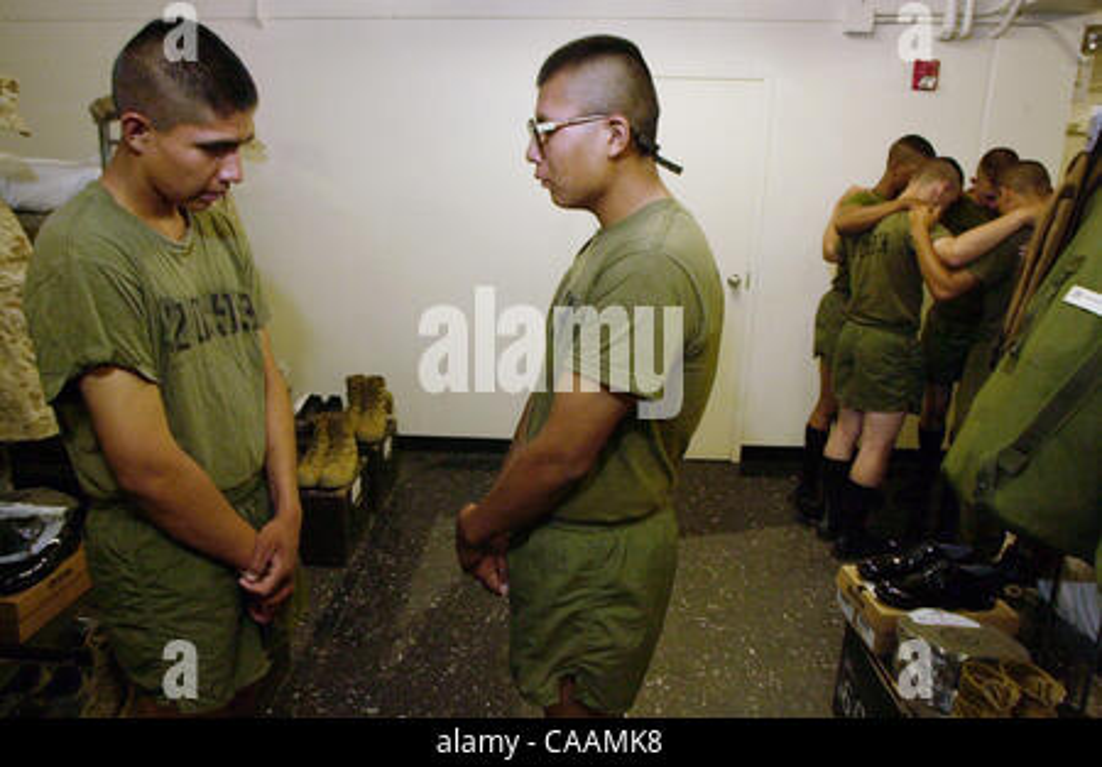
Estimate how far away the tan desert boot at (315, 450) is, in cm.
264.8
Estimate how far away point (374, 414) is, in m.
3.06
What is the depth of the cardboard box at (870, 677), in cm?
171.4
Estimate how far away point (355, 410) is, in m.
3.09
